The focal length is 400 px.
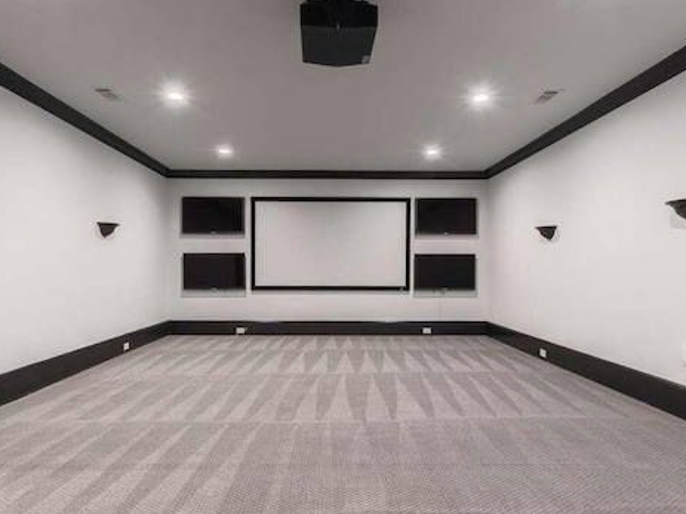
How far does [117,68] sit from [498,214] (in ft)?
19.6

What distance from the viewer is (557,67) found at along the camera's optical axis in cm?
364

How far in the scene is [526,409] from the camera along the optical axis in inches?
139

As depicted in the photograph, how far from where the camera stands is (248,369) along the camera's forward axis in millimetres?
4903

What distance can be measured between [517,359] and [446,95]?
11.9 feet

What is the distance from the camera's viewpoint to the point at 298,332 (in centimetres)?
740

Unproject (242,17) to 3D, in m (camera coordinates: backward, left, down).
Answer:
(-2.88, 0.71, -1.69)

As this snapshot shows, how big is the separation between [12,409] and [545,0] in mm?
5286

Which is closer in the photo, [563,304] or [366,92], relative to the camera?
[366,92]

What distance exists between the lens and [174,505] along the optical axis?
79.8 inches

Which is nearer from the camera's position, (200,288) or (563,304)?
(563,304)

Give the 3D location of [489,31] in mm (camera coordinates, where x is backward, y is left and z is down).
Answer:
(-3084, -1101, -1687)

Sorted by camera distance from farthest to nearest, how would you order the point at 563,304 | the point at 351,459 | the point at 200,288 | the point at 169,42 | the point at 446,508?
the point at 200,288, the point at 563,304, the point at 169,42, the point at 351,459, the point at 446,508

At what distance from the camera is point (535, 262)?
5.85 m

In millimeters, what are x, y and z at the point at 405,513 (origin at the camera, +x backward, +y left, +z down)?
(-1985, -314, 1301)

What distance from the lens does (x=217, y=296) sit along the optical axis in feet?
24.3

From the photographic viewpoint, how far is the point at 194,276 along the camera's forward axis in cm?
735

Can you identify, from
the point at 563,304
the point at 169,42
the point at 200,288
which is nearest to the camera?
the point at 169,42

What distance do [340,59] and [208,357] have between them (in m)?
4.27

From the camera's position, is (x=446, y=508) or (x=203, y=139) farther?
(x=203, y=139)

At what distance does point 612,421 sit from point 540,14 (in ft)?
10.4

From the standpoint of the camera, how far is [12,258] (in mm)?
3768

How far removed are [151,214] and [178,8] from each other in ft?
15.2
